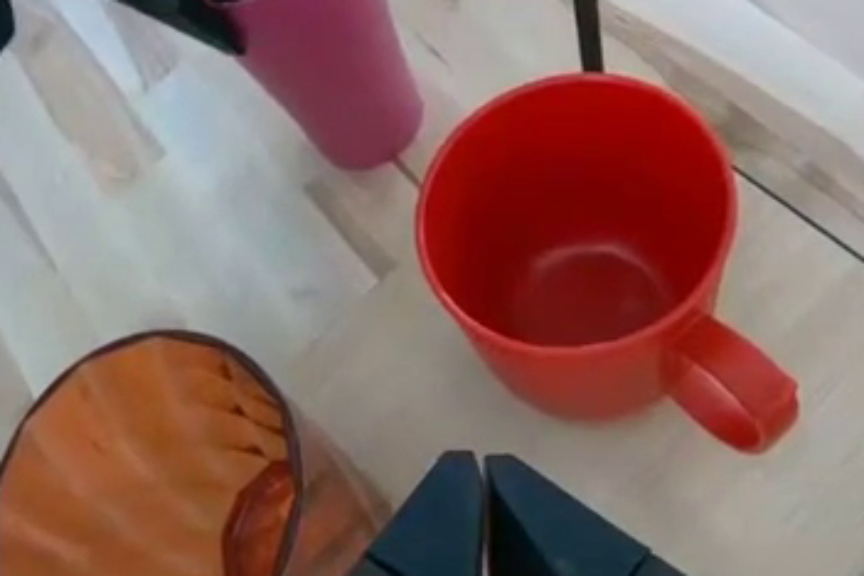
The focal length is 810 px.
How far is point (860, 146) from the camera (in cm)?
34.0
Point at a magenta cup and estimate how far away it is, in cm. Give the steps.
Position in the image: (323, 52)
Edges: (243, 58), (387, 8)
Span in pixels = √((387 - 243)² + (58 - 8)²) = 152 px
Physical span ≈ 6.3 cm
Depth = focal length × physical span / span in pixels = 810 × 6.3 / 152 = 33.6 cm
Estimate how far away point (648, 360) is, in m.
0.22
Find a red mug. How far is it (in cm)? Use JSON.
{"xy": [577, 215], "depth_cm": 28.7}
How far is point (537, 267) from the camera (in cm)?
30.2
